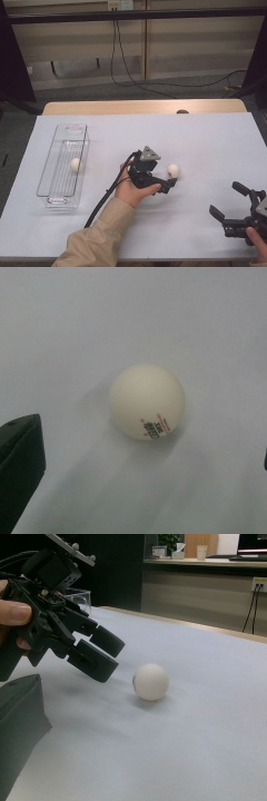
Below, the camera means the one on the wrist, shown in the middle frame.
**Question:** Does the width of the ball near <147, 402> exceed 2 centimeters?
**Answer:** Yes.

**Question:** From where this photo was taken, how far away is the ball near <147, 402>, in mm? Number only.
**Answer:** 119

